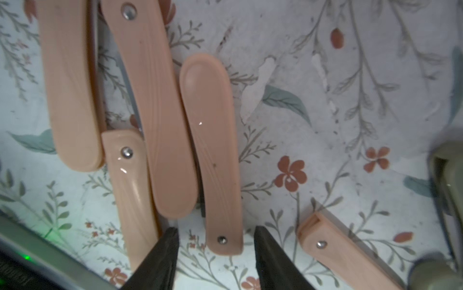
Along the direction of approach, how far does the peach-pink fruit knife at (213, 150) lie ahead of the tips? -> 0.2 in
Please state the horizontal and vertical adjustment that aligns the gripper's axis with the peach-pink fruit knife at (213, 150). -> left 0.1 in and up 2.0 in
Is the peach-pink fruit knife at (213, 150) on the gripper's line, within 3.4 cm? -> nope
